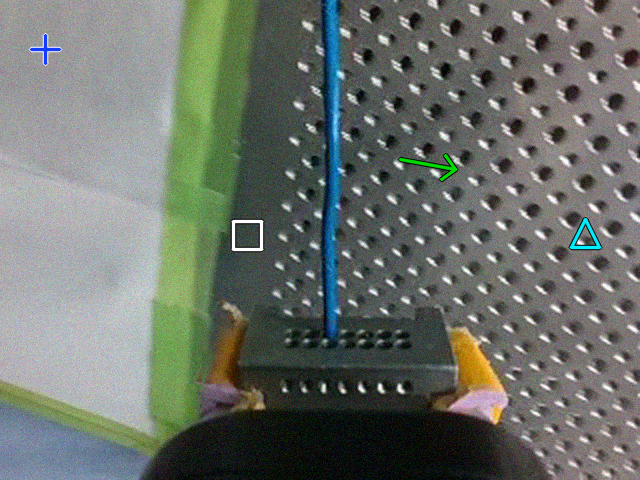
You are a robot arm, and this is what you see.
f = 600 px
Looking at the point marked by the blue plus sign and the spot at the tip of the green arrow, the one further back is the point marked by the blue plus sign.
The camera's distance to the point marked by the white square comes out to 0.370 m.
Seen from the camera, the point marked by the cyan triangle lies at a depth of 0.305 m.
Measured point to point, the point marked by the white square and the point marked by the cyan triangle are 0.192 m apart.
